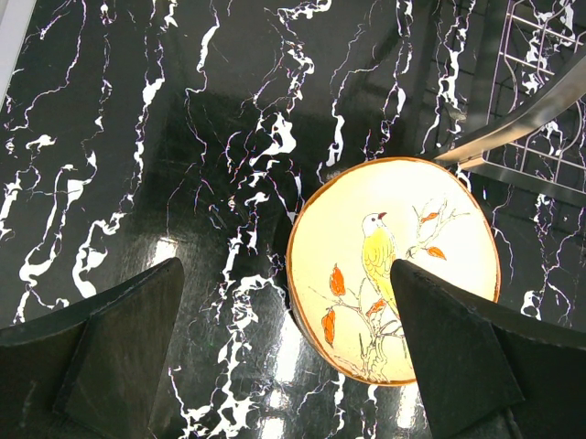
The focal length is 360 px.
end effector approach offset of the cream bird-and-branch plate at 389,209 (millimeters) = 141
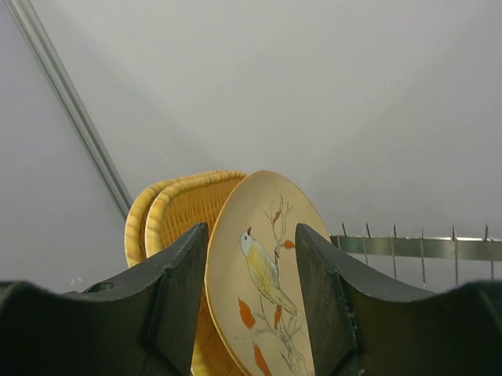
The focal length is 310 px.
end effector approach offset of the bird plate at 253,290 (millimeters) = 25
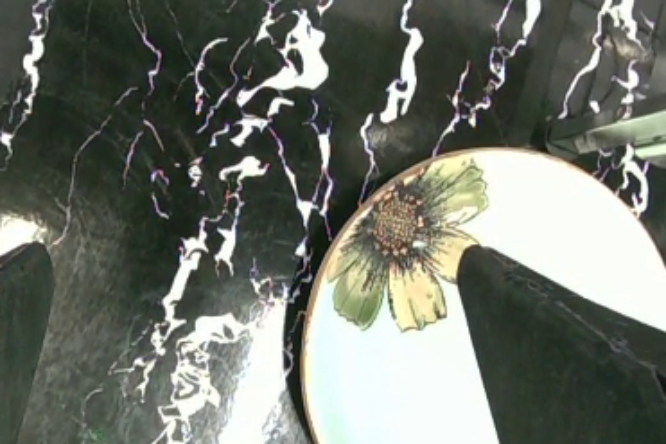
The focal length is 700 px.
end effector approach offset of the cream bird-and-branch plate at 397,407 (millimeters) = 50
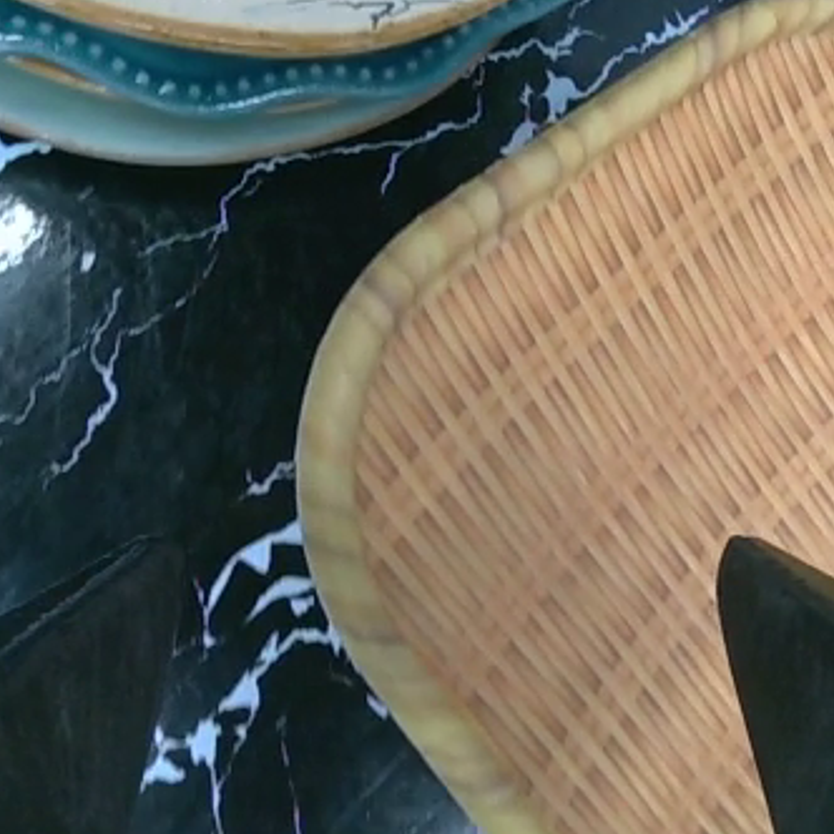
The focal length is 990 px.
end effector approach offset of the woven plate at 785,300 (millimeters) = 88
